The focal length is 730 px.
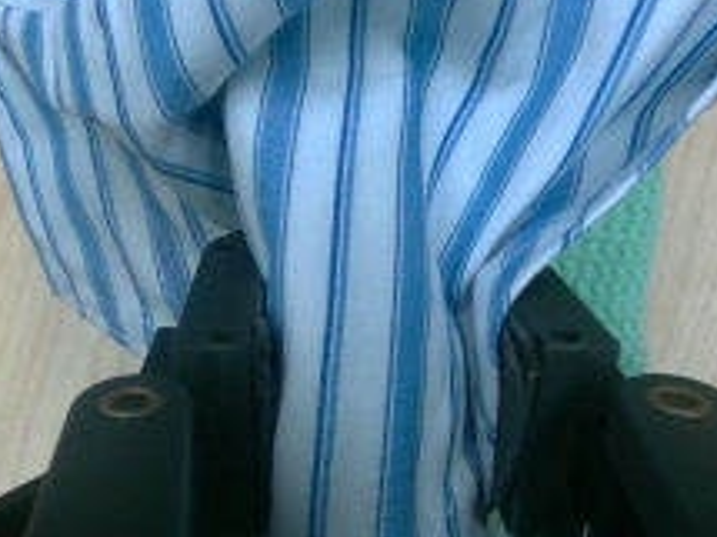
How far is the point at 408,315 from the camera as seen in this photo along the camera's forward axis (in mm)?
85

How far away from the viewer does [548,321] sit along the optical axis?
8.7 cm

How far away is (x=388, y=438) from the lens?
0.085m

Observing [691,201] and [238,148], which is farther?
[691,201]

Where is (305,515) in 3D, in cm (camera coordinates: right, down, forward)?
(-0.7, 3.0, 8.5)

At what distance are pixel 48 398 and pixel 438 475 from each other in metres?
0.119

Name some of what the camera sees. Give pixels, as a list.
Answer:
- green knitted cloth (635, 258)

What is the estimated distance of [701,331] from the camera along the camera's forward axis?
6.50 inches

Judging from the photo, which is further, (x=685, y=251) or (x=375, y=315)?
(x=685, y=251)

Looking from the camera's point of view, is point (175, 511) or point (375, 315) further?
point (375, 315)

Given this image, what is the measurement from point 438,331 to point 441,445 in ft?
0.046

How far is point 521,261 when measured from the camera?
0.093 meters

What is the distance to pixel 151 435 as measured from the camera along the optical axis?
69 millimetres

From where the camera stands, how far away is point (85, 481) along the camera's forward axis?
6.2cm

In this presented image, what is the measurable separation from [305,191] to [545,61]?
3.2cm

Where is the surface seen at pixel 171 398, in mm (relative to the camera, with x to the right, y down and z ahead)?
(-20, 14, 74)

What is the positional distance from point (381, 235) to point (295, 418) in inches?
0.95

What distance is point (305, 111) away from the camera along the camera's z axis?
87mm
